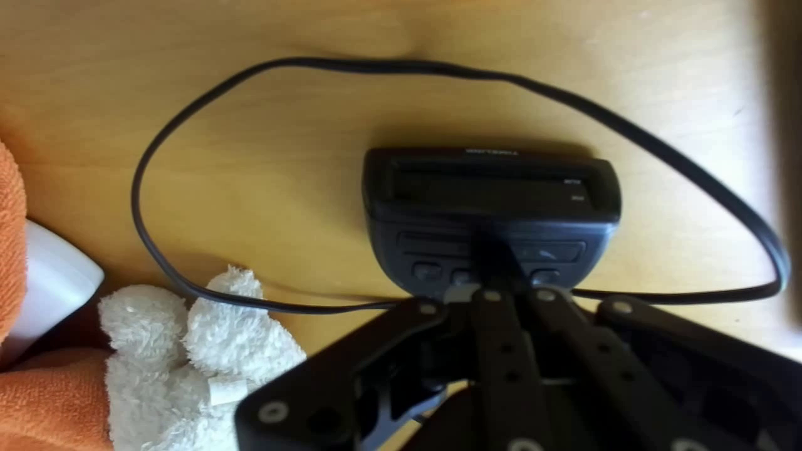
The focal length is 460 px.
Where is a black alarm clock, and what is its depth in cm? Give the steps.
Location: (502, 187)
Endpoints: (366, 222), (619, 222)
Size in the image = 619 - 366 = 253 px
Actual size ≈ 9.2 cm
Distance = focal length · actual size / size in the image = 460 · 9.2 / 253 = 16.7 cm
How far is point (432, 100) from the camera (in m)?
0.18
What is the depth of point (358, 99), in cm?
18.3
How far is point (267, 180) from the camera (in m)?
0.21
